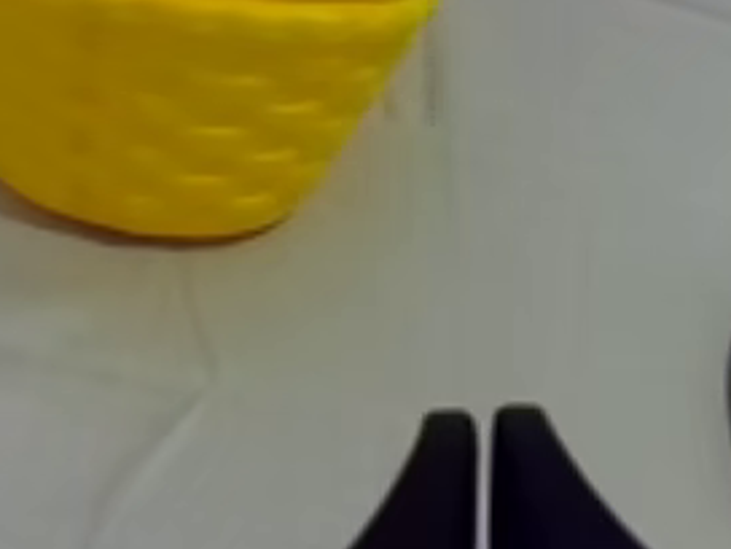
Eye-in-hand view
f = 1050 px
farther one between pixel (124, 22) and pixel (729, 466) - pixel (729, 466)
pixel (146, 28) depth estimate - 32.7cm
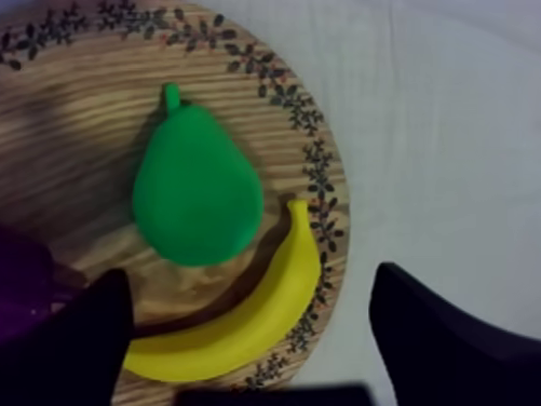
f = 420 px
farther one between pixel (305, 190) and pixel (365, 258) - pixel (365, 258)
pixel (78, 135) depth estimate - 22.0cm
